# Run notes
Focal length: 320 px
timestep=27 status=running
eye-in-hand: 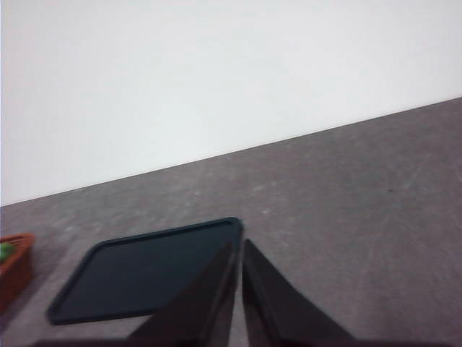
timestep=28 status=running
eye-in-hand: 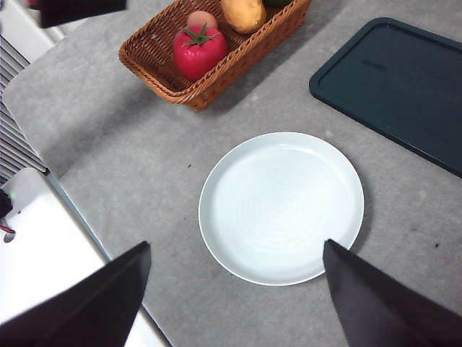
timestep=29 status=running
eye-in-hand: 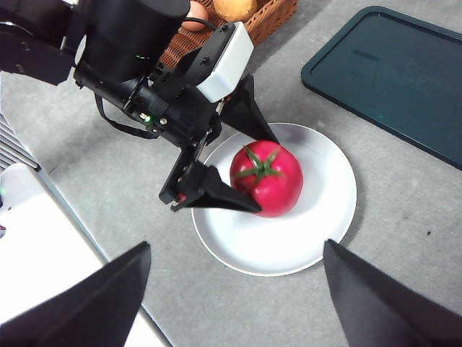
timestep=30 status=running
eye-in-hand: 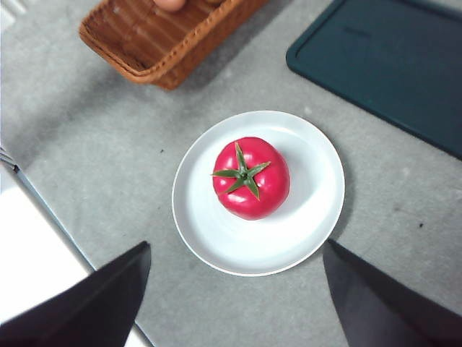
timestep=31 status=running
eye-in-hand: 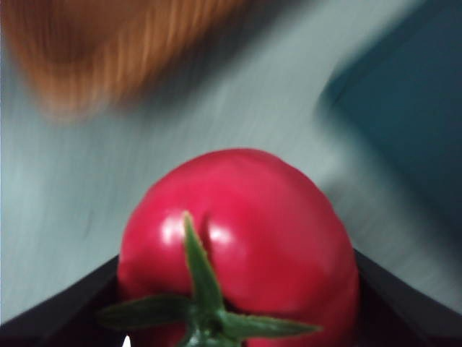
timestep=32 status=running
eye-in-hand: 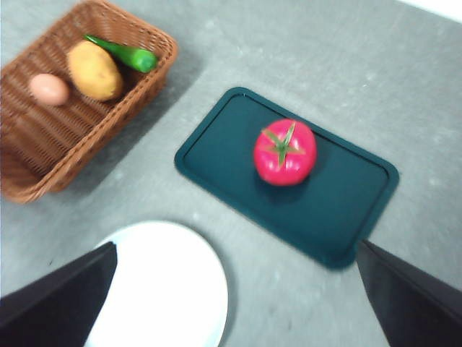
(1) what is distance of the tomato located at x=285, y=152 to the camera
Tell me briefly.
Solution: Maybe 0.371 m.
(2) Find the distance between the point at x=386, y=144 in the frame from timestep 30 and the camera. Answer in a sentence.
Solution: It's roughly 0.339 m from the lens.
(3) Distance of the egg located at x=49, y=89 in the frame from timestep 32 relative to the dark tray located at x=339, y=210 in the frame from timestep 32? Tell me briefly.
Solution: About 0.416 m, straight-line.
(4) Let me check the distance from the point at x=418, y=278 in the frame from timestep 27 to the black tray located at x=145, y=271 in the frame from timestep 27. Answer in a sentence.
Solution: I'd say 0.341 m.
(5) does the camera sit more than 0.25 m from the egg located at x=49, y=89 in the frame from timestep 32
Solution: yes
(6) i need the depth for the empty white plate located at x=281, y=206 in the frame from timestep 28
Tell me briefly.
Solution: Around 0.375 m.
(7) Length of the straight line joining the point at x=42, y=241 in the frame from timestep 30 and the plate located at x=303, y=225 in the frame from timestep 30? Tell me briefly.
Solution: Estimated: 0.325 m.
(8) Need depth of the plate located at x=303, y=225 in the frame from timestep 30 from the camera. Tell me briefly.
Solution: Somewhere near 0.326 m.
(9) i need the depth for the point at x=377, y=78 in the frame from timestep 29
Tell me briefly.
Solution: About 0.409 m.
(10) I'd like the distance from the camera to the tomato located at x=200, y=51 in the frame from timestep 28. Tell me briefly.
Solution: Roughly 0.468 m from the viewpoint.
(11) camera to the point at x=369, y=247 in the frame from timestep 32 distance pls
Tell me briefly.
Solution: Approximately 0.113 m.
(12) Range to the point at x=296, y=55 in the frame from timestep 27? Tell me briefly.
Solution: About 0.654 m.
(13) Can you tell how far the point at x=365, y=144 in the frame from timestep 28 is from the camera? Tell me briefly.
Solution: Maybe 0.387 m.
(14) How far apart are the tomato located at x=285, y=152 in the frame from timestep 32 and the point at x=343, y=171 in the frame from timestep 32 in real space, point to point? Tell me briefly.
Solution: Close to 0.103 m.
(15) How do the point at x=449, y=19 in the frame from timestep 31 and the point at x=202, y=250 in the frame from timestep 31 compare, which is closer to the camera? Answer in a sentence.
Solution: The nearer one is the point at x=202, y=250 in the frame from timestep 31.
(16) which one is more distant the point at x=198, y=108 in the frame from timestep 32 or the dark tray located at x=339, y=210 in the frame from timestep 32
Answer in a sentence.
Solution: That's the point at x=198, y=108 in the frame from timestep 32.
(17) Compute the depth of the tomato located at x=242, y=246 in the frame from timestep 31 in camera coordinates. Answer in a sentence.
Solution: The tomato located at x=242, y=246 in the frame from timestep 31 sits about 0.073 m away.
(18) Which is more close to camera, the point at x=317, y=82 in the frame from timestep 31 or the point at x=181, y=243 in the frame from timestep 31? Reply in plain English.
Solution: Going with the point at x=181, y=243 in the frame from timestep 31.
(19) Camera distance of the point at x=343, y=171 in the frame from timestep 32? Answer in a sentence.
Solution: That's 0.425 m.
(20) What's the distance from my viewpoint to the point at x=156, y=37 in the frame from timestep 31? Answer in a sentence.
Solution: The depth is 0.205 m.
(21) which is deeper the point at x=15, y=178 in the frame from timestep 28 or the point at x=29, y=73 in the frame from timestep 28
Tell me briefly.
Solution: Probably the point at x=29, y=73 in the frame from timestep 28.
